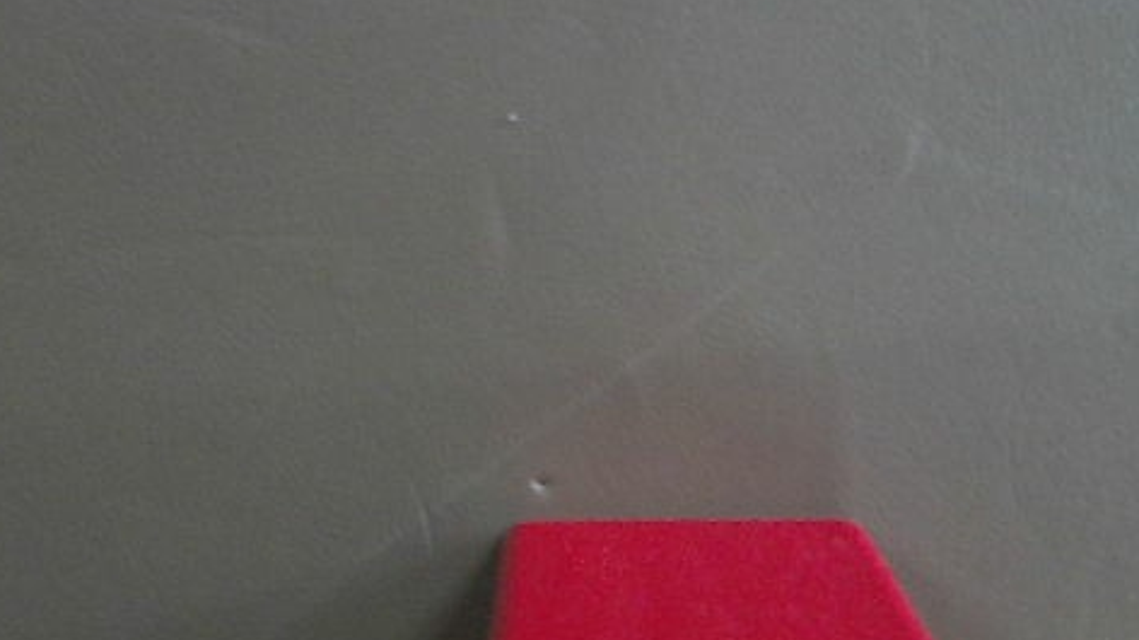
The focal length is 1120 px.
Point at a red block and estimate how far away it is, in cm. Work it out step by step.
Position in the image: (635, 626)
Edge pixels: (495, 627), (923, 627)
Apparent size = 923 − 495 = 428 px
Real size ≈ 4.7 cm
Distance = focal length × real size ÷ apparent size = 1120 × 4.7 ÷ 428 = 12.3 cm
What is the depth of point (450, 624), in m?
0.156
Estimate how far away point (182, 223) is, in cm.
15.1
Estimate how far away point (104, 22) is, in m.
0.149
